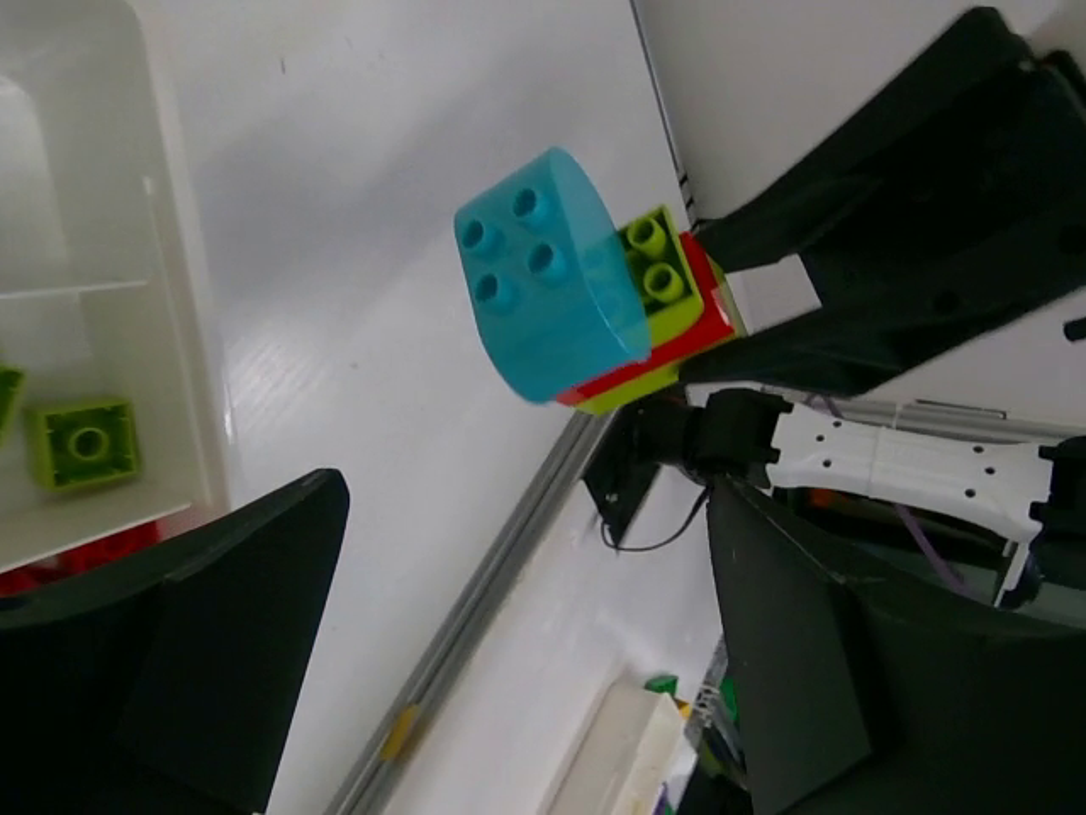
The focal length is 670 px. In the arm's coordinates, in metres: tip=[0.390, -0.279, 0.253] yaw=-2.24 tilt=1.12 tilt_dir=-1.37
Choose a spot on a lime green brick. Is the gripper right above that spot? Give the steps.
Lime green brick: at (80, 442)
Where the gripper would land: (188, 424)
Gap right in the image ≈ -0.018 m
Gap up in the image ≈ -0.010 m
Image right, in the arm's axes = (cos(yaw), sin(yaw)) = (cos(-2.24), sin(-2.24)) = (-0.620, -0.784)
Image up, in the arm's axes = (-sin(yaw), cos(yaw)) = (0.784, -0.620)
Move = gap right · image right + gap up · image up = -0.018 · (-0.620, -0.784) + (-0.010) · (0.784, -0.620) = (0.003, 0.020) m
Goal = tip + move = (0.390, -0.279) + (0.003, 0.020) = (0.393, -0.259) m
Distance to move = √(0.003² + 0.020²) = 0.02022 m
Lined up (within 0.02 m)? 0.02022 ≥ 0.02, so no
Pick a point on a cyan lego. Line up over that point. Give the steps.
Cyan lego: at (555, 301)
Where the gripper would land: (188, 424)
Gap right in the image ≈ 0.018 m
Gap up in the image ≈ 0.042 m
Image right, in the arm's axes = (cos(yaw), sin(yaw)) = (cos(-2.24), sin(-2.24)) = (-0.620, -0.784)
Image up, in the arm's axes = (-sin(yaw), cos(yaw)) = (0.784, -0.620)
Move = gap right · image right + gap up · image up = 0.018 · (-0.620, -0.784) + 0.042 · (0.784, -0.620) = (0.022, -0.040) m
Goal = tip + move = (0.390, -0.279) + (0.022, -0.040) = (0.412, -0.319) m
Distance to move = √(0.022² + (-0.040)²) = 0.046 m
Already lined up (within 0.02 m)? 0.046 ≥ 0.02, so no
